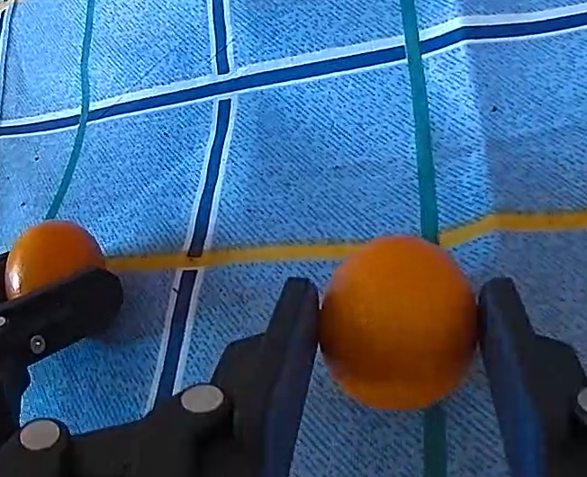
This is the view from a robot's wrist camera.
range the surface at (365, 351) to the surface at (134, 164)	15.1 centimetres
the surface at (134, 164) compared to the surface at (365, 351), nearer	the surface at (365, 351)
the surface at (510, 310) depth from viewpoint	10.1 centimetres
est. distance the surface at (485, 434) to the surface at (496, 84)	11.8 centimetres
